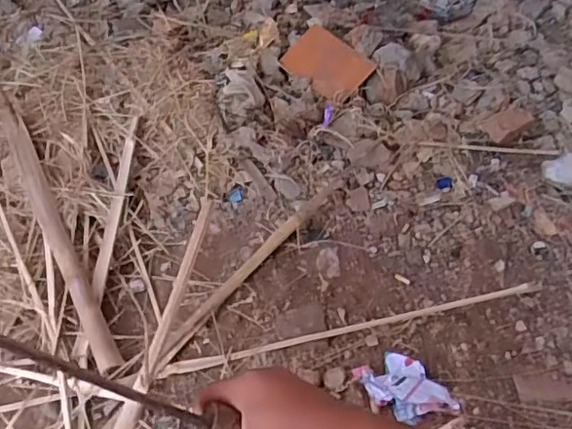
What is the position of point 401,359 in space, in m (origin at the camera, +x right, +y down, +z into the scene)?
(0.169, 0.211, 0.857)

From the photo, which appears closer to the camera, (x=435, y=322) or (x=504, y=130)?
(x=435, y=322)

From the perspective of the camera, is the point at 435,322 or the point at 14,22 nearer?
the point at 435,322

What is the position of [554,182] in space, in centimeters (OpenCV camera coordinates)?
(48.7, -5.7, 107.4)

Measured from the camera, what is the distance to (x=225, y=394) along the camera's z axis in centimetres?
39.5

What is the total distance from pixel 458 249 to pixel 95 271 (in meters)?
0.618

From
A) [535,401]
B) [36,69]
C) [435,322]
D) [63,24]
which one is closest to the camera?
[535,401]

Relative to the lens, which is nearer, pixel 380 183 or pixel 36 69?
pixel 380 183

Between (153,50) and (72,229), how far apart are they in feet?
1.662

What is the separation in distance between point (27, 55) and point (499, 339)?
1.213m

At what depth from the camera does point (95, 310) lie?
0.907 m

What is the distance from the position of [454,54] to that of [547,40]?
0.692 feet

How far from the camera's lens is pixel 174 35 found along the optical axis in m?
1.383

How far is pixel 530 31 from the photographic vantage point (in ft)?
4.491

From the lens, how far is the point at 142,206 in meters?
1.088

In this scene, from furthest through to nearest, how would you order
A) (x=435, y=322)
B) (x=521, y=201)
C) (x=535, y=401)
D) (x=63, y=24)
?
(x=63, y=24) → (x=521, y=201) → (x=435, y=322) → (x=535, y=401)

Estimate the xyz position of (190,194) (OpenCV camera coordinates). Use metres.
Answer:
(-0.184, -0.038, 1.116)

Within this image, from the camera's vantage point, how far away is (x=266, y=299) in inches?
37.14

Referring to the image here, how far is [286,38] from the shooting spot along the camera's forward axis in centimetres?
137.2

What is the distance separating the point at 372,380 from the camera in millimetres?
823

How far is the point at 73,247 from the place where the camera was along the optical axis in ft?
3.277

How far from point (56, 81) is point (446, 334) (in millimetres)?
989

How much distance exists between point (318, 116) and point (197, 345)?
1.782 ft
